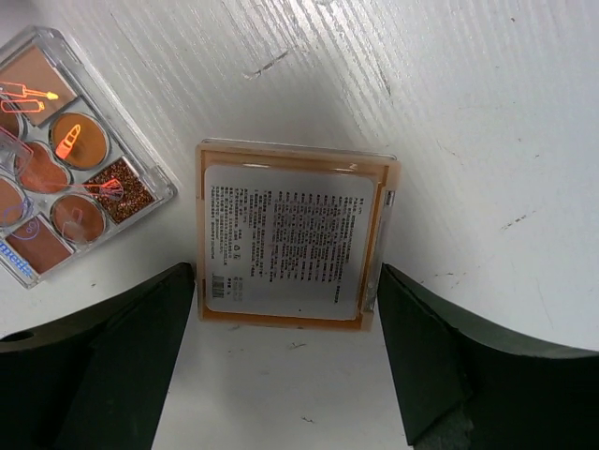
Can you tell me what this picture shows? Two dark gripper fingers are on either side of a square makeup compact with its printed label facing up on a scuffed white surface, and a clear palette of brown and orange shades lies to the left.
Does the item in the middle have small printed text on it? Yes, it does.
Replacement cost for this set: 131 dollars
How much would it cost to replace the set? It would cost 131 dollars.
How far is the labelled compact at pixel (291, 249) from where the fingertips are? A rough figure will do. 16 mm
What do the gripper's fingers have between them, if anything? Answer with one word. Compact
